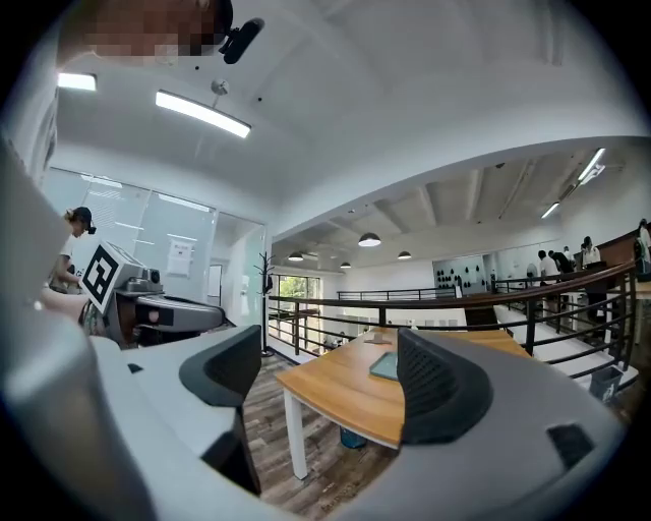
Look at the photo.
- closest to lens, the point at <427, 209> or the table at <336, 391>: the table at <336, 391>
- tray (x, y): <383, 365>
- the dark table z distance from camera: no dark table in this image
